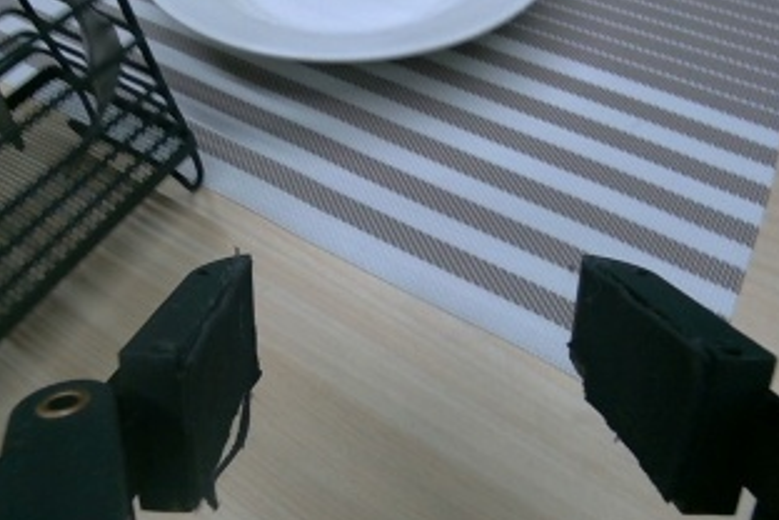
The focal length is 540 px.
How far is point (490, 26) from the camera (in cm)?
21.8
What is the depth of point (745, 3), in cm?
28.1
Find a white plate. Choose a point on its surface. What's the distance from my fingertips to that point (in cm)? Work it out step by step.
Where the fingertips would meet: at (409, 286), depth ≈ 11.2 cm
White plate: at (310, 8), depth ≈ 27.3 cm
Ahead = object depth - fingertip depth = 27.3 - 11.2 = 16.1 cm
Right of the fingertips ≈ -3.7 cm
Down from the fingertips ≈ -13.0 cm
Distance = sqrt(ahead^2 + right^2 + down^2) = sqrt(16.1^2 + (-3.7)^2 + (-13.0)^2) = 21.0 cm
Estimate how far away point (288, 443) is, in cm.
17.0
